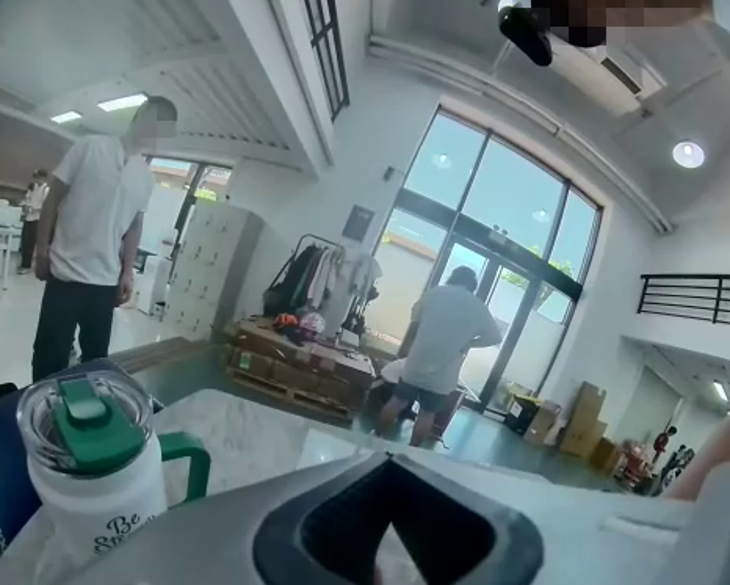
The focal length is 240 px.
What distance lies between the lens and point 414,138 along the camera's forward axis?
127.85 inches

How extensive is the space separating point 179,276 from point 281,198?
171.2 cm

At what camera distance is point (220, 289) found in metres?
2.766

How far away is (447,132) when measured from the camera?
3.461 metres

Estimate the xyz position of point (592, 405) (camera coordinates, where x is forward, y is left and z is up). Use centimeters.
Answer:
(254.3, -368.9, -166.6)

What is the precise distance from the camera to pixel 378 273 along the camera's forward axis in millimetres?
2873

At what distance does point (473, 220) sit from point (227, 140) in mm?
3920

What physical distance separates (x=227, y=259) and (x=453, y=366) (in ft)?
9.140

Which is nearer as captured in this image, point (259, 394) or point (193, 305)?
point (259, 394)

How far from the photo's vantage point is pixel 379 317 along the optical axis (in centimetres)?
342.9

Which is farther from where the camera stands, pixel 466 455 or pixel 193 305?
pixel 193 305

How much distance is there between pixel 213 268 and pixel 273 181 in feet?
4.777

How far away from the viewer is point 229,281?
2864 mm

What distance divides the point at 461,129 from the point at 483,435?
462.5 cm

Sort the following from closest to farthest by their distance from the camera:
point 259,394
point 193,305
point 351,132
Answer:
point 259,394, point 193,305, point 351,132

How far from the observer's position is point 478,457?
6.207 feet

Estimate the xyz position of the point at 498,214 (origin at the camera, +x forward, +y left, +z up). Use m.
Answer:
(3.357, -2.030, 1.284)

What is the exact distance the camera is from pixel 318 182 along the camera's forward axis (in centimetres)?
321.3

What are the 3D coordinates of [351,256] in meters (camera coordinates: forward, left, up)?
(2.925, 0.163, 0.440)

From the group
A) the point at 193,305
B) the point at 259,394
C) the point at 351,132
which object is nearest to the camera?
the point at 259,394

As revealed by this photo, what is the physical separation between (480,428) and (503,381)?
101.2cm

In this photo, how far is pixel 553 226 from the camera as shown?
10.755 ft
